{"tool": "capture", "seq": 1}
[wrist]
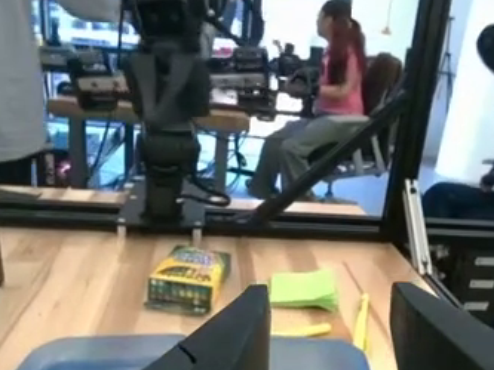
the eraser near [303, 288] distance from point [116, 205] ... 35.3 cm
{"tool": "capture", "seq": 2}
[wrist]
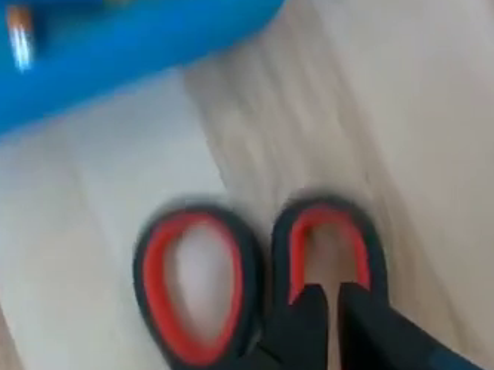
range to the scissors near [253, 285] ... 13.4 cm
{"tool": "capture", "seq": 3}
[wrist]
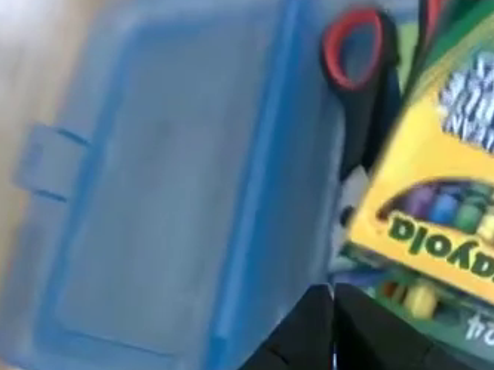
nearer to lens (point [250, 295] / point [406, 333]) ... point [406, 333]
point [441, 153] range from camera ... 14.9 cm
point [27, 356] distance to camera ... 26.1 cm
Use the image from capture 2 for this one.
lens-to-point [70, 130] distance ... 16.7 cm
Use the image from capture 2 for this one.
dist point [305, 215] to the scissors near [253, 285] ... 2.4 cm
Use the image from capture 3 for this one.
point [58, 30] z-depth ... 35.0 cm
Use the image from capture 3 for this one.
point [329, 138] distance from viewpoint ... 23.8 cm
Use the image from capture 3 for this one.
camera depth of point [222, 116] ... 26.8 cm
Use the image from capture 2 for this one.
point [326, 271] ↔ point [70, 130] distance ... 9.7 cm
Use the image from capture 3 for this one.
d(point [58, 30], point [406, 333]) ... 34.2 cm
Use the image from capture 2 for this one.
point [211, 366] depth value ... 13.4 cm
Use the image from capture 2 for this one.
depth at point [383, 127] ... 14.1 cm
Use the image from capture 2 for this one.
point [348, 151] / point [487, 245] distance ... 4.8 cm
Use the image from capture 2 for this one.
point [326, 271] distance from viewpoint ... 13.7 cm
